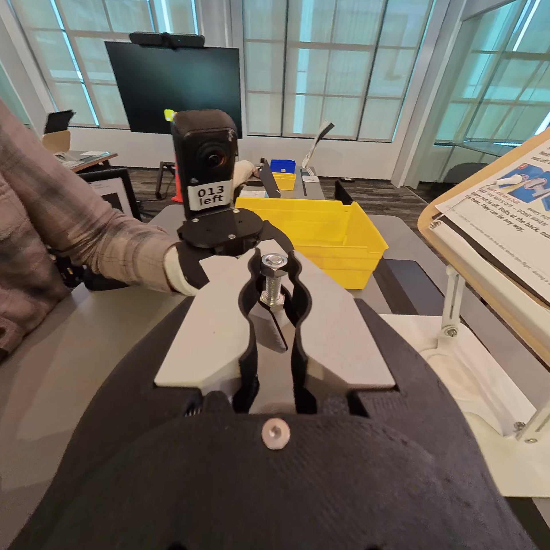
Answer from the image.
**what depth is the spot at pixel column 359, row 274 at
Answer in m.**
0.421 m

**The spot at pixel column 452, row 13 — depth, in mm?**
3454 mm

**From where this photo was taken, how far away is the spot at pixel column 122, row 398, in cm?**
5.9 cm

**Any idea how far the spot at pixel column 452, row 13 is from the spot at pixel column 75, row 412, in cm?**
592.6 cm

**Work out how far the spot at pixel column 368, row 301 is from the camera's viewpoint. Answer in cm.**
42.7 cm

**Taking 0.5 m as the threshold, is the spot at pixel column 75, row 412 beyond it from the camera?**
No

